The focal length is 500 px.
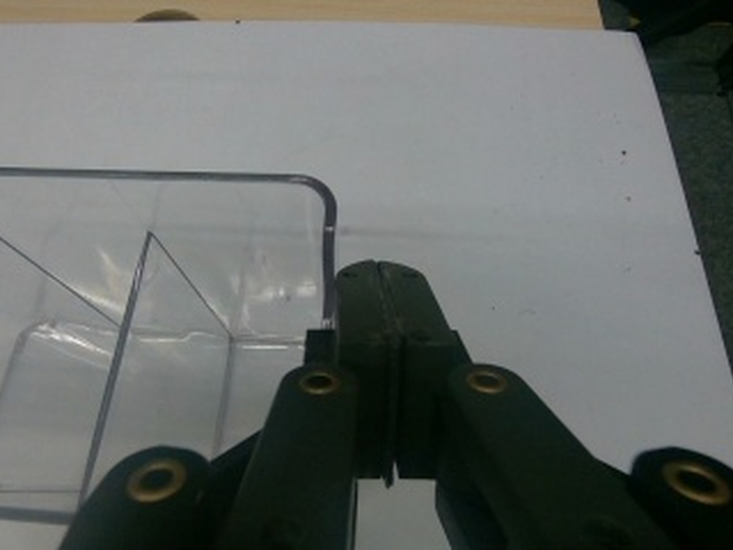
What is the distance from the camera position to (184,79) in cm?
24.4

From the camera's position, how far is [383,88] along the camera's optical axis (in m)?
0.241

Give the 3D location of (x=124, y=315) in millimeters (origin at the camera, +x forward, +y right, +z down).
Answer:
(190, -95, 16)

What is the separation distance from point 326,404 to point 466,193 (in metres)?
0.165

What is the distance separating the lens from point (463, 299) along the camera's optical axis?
0.196 m

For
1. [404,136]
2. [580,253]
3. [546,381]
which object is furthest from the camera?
[404,136]

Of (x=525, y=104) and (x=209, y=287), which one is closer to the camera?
(x=209, y=287)

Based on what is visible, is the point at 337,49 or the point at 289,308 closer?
the point at 289,308

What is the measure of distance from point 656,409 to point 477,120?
0.139 metres

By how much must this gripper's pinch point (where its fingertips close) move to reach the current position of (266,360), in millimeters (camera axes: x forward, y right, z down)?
(71, -38, 26)

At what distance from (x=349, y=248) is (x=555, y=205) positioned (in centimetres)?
8.9

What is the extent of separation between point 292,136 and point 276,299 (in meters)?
0.084

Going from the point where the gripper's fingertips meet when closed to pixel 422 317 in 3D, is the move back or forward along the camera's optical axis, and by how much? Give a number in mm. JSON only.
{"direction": "back", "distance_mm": 26}

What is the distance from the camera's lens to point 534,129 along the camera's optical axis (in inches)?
9.13

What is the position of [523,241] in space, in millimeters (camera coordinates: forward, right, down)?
(207, 63, -13)

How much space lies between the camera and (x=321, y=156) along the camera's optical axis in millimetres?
224

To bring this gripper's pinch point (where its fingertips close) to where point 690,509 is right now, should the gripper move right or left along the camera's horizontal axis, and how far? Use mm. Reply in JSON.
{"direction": "right", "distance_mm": 33}

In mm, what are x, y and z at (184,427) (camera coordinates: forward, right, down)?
(173, -65, 54)

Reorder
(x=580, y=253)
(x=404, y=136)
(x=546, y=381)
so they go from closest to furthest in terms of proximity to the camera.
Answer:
(x=546, y=381) → (x=580, y=253) → (x=404, y=136)

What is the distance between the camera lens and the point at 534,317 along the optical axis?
0.635 feet

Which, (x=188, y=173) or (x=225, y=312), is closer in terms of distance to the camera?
(x=225, y=312)

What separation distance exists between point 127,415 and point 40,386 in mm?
37

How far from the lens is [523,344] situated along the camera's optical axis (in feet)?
0.619

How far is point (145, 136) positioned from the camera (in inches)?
9.01

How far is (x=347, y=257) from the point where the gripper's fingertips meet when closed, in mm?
92

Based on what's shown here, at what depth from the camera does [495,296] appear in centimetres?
19.7

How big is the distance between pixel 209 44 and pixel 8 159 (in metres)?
0.114
